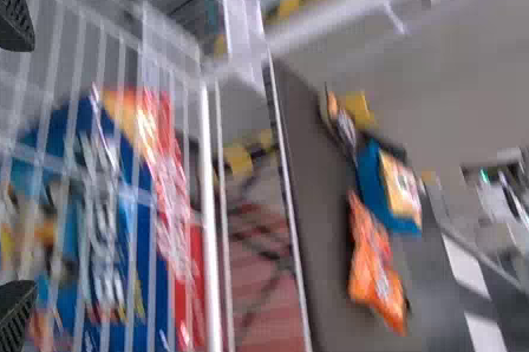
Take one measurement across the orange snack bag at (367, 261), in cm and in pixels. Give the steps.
Real size ~ 34.2 cm
Opposite edges: (348, 195), (385, 322)
Size in pixels = sqrt((385 - 348)**2 + (322 - 195)**2) = 132 px
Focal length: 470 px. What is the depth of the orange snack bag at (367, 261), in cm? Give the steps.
Distance = focal length * real size / size in pixels = 470 * 34.2 / 132 = 121.8 cm
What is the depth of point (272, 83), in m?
1.24
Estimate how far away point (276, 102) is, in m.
1.21
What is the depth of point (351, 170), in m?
1.41
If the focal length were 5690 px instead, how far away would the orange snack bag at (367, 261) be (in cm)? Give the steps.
Distance = focal length * real size / size in pixels = 5690 * 34.2 / 132 = 1474.2 cm
